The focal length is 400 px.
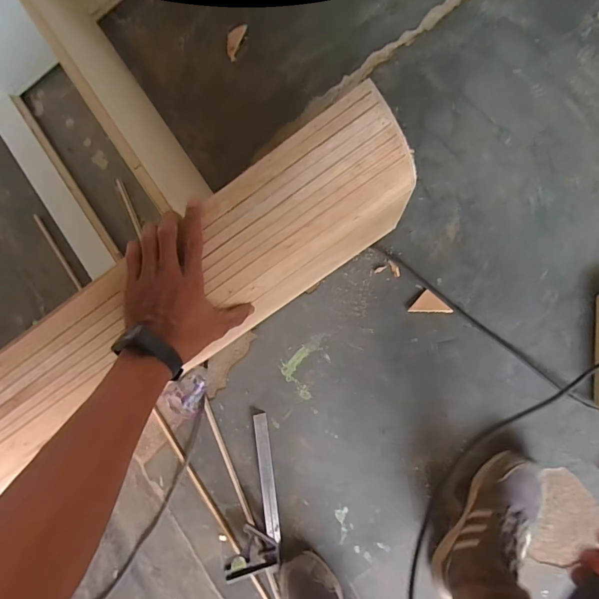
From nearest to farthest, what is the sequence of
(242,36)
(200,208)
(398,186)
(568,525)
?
(200,208) → (398,186) → (568,525) → (242,36)

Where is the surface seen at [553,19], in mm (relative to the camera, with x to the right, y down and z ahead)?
(452, -497, 708)

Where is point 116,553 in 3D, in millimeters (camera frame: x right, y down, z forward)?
(-383, 532, 834)

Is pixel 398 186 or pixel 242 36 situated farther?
pixel 242 36

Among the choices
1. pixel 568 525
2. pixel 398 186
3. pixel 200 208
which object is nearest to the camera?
pixel 200 208

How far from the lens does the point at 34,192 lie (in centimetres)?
85.7

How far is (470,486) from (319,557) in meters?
0.316

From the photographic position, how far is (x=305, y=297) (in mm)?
776

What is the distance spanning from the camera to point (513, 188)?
2.371 feet

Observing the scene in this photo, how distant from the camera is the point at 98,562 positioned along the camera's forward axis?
0.838 metres

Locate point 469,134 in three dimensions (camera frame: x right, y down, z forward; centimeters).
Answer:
(31.6, -30.7, 74.2)

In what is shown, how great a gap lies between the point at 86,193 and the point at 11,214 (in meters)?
0.197

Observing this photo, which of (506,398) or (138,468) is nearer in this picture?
(506,398)

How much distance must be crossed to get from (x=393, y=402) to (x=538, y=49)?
0.691 meters

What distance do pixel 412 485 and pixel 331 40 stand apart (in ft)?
2.880

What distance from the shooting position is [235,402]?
2.614ft

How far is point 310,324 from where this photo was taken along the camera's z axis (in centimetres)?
77.6

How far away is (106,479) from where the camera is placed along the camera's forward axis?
0.291m

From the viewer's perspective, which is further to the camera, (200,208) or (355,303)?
(355,303)

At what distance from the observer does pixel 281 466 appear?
788 millimetres

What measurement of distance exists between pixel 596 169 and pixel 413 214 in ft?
1.043

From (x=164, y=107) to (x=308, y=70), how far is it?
0.323 meters

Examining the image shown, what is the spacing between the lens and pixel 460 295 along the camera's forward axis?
2.415ft
